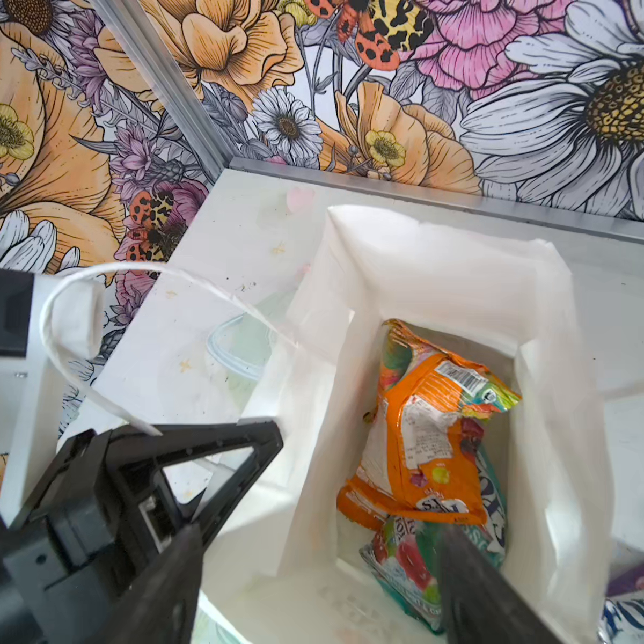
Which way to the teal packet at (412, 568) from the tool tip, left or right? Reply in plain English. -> To grasp the teal packet at (412, 568), the jaws have to slide right.
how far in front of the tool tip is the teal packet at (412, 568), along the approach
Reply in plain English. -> The approach depth from the fingertips to the teal packet at (412, 568) is about 12.6 centimeters.
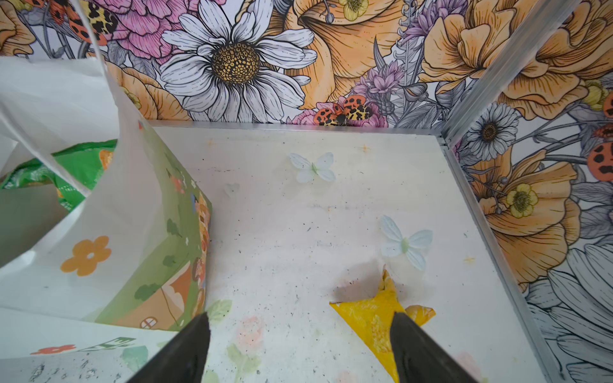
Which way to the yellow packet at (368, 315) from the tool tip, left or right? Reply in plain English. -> To grasp the yellow packet at (368, 315), the jaws have to slide right.
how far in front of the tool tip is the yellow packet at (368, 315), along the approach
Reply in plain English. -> The approach depth from the fingertips to the yellow packet at (368, 315) is about 13.0 centimeters.
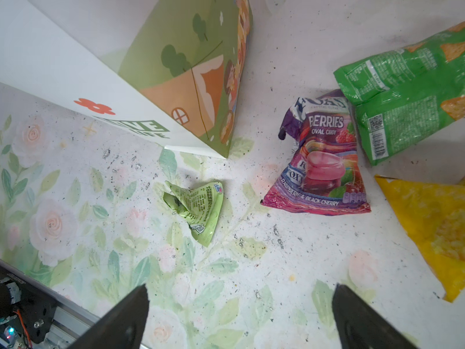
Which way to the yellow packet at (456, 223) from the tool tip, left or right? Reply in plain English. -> To grasp the yellow packet at (456, 223), the jaws have to slide right.
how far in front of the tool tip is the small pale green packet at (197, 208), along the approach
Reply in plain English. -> The approach depth from the fingertips to the small pale green packet at (197, 208) is about 15.5 centimeters.
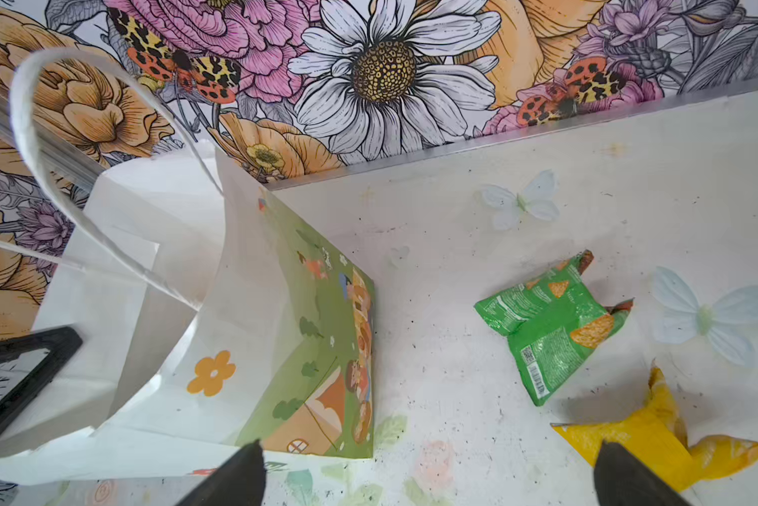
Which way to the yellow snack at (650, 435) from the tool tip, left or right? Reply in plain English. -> To grasp the yellow snack at (650, 435), the jaws have to slide right.
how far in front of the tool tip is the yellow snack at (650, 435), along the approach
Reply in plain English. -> The approach depth from the fingertips to the yellow snack at (650, 435) is about 10.6 centimeters.
